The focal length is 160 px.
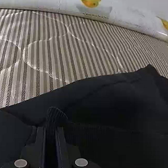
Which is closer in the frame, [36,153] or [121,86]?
[36,153]

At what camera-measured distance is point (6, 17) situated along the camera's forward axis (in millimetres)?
243

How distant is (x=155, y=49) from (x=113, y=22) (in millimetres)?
114

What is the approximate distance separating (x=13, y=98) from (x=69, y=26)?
0.180 meters

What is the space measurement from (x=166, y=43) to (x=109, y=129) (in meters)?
0.362

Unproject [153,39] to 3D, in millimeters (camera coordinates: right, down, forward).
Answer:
(186, -113, 377)

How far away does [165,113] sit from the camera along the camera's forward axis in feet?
0.606

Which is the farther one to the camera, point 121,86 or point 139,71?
point 139,71

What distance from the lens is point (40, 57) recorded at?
0.679ft

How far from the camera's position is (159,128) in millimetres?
170

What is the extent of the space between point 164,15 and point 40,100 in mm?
447

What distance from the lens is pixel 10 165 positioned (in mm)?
64

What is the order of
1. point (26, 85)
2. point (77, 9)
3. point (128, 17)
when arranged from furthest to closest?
point (128, 17)
point (77, 9)
point (26, 85)

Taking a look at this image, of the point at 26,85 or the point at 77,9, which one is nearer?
the point at 26,85

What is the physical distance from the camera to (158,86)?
20.7 centimetres

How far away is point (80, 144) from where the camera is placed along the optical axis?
0.425ft

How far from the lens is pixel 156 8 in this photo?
1.271 ft

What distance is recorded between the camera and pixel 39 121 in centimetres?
13.2

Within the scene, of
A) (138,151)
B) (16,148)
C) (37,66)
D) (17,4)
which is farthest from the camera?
(17,4)

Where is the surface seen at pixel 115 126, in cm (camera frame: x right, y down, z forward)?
(3.3, 4.2, 15.3)

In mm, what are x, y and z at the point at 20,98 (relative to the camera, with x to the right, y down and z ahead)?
(-67, 16, 158)

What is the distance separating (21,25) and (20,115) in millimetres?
172

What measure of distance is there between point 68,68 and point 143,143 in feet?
0.431
